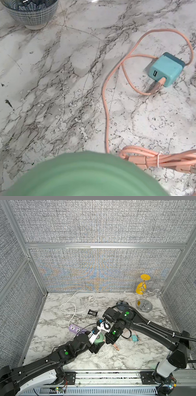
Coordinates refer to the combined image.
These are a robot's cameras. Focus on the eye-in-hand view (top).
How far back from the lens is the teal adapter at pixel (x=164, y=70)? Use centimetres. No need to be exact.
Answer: approximately 31 centimetres
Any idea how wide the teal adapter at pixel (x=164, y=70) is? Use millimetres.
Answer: approximately 44 millimetres
